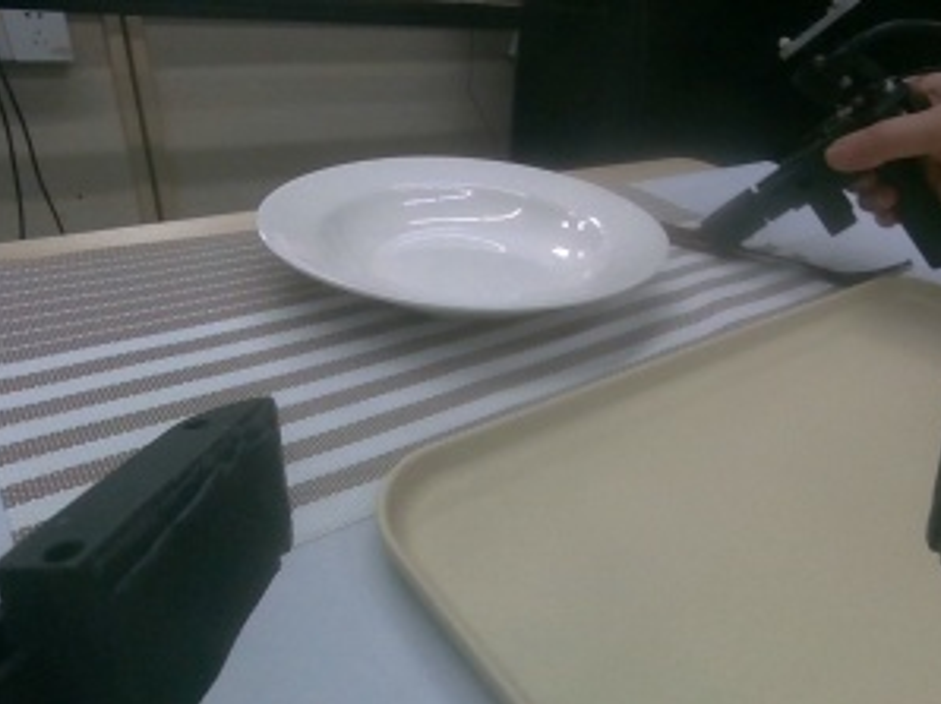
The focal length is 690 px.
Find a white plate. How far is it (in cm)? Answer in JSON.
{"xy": [446, 235], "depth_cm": 41.6}
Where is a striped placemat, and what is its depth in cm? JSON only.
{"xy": [121, 339], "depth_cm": 29.5}
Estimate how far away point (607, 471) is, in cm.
25.0
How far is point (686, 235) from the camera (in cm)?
48.0
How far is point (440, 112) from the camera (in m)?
1.67
